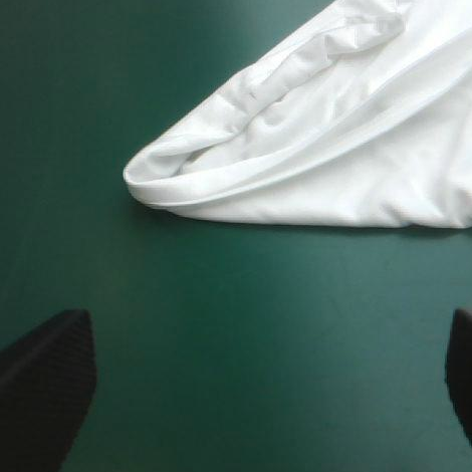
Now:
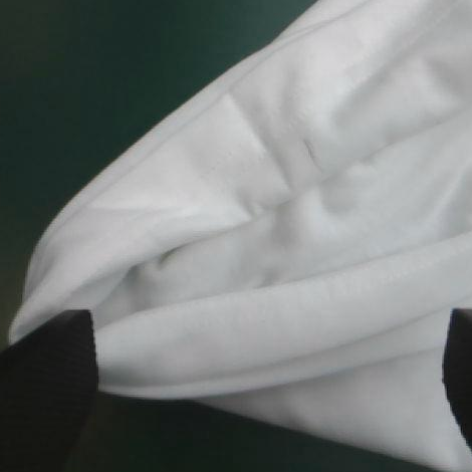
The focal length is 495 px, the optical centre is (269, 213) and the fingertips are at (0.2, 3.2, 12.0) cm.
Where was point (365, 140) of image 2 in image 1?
[277, 86]
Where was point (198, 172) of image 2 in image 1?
[206, 122]
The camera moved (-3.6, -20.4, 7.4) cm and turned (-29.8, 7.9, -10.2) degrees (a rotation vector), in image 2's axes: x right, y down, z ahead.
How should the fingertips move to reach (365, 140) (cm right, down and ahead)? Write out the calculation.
In image 1: (277, 86)
Lens distortion: small
Without the rotation = (277, 86) rotated by (29.8, -7.9, 10.2) degrees = (257, -270)
Parallax in y = -270 - 140 = -410 px
Pixels from centre = -270 - 213 = -483 px
Depth = (focal length * move down - pixels from centre * move ahead) / parallax = (495 * (-20.4) - (-483) * 7.4) / (-410) = (-10098 - (-3574.2)) / (-410) = -6523.8 / (-410) = 15.9 cm
Right of the camera = (x - centre x) * depth / focal length = (365 - 269) * 15.9 / 495 = 3.1 cm
Down from the camera = (y - centre y) * depth / focal length = (140 - 213) * 15.9 / 495 = -2.3 cm
From the fingertips = (right, down, depth) - fingertips = (3.1, -2.3, 15.9) - (0.2, 3.2, 12.0) = (2.9, -5.5, 3.9) cm
Between the fingers? no
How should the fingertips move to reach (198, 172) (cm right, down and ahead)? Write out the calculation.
In image 1: (206, 122)
Lens distortion: small
Without the rotation = (206, 122) rotated by (29.8, -7.9, 10.2) degrees = (155, -236)
Parallax in y = -236 - 172 = -408 px
Pixels from centre = -236 - 213 = -449 px
Depth = (focal length * move down - pixels from centre * move ahead) / parallax = (495 * (-20.4) - (-449) * 7.4) / (-408) = (-10098 - (-3322.6)) / (-408) = -6775.4 / (-408) = 16.6 cm
Right of the camera = (x - centre x) * depth / focal length = (198 - 269) * 16.6 / 495 = -2.4 cm
Down from the camera = (y - centre y) * depth / focal length = (172 - 213) * 16.6 / 495 = -1.4 cm
From the fingertips = (right, down, depth) - fingertips = (-2.4, -1.4, 16.6) - (0.2, 3.2, 12.0) = (-2.6, -4.6, 4.6) cm
Between the fingers? no
